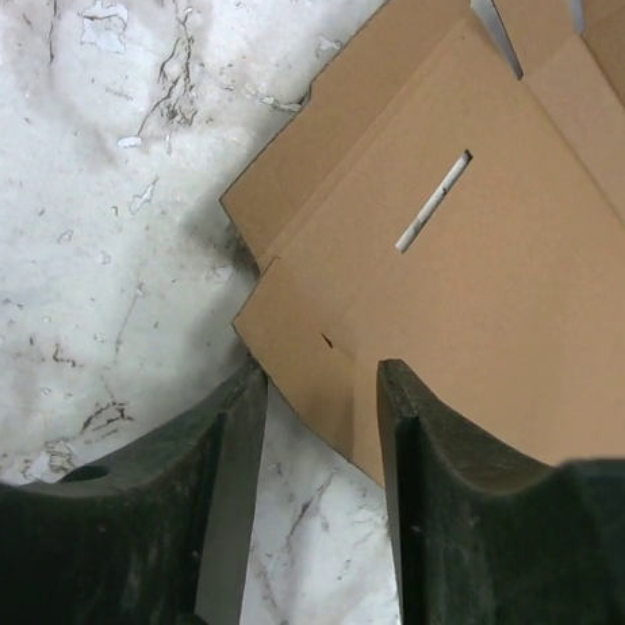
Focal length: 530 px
The horizontal offset in the image from the tool tip to the thin cardboard at (x=579, y=301) is 10.7cm to the right.
The forward distance from the fingertips along the gripper's pointing direction to the thin cardboard at (x=579, y=301) is 6.2cm.
